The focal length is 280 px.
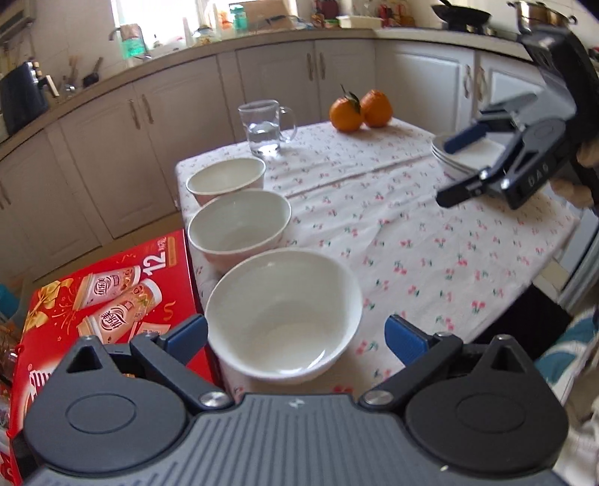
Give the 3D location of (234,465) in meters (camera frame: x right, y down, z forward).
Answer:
(-0.011, 0.037, 0.037)

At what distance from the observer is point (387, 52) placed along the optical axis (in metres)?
1.126

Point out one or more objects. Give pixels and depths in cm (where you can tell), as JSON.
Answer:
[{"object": "glass mug", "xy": [262, 127]}, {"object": "floral tablecloth", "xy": [393, 209], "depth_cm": 35.1}, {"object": "red carton", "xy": [105, 299], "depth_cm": 31.9}]

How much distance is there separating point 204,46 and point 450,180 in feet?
3.523

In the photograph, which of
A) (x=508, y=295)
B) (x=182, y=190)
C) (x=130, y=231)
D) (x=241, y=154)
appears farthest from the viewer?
(x=130, y=231)

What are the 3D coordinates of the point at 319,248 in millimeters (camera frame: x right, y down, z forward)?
(25, -4, 311)

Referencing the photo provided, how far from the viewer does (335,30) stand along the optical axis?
40.53 inches

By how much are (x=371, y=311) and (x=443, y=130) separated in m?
1.220

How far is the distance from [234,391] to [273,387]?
0.032 metres

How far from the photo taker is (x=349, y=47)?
113.8 centimetres

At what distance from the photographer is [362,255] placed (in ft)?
0.965

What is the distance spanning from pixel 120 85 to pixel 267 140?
852 mm

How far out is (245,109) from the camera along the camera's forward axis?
511mm

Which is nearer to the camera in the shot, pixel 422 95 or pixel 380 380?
pixel 380 380

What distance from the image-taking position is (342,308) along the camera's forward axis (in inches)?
8.13

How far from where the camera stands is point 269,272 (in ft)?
0.760

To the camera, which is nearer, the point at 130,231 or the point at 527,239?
the point at 527,239

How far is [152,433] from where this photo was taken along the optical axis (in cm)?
4.2
